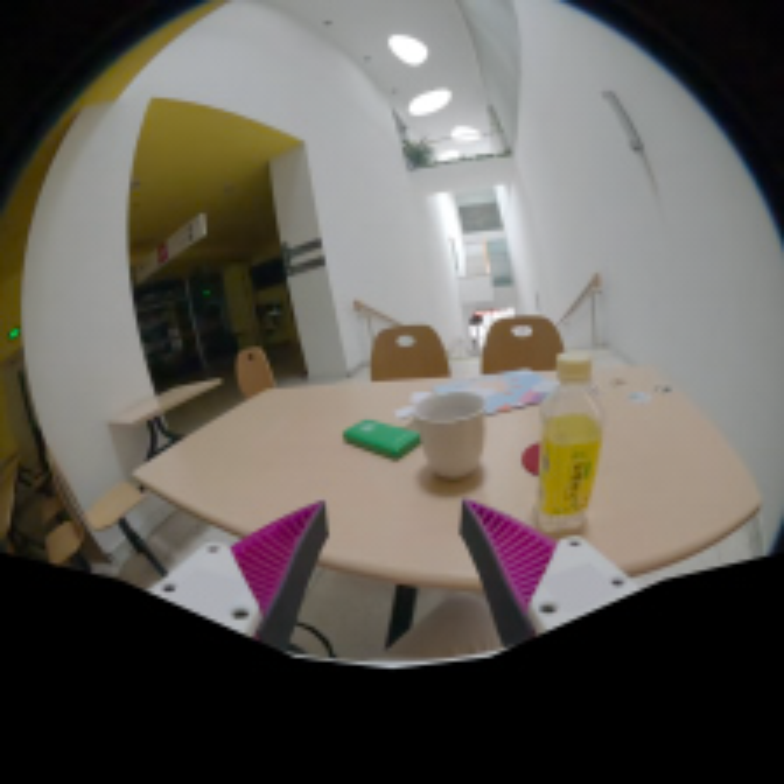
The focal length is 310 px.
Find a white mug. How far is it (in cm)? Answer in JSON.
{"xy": [449, 425], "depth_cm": 32.4}
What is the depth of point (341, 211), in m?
3.799
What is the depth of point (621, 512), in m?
0.230
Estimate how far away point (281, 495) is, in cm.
39.6
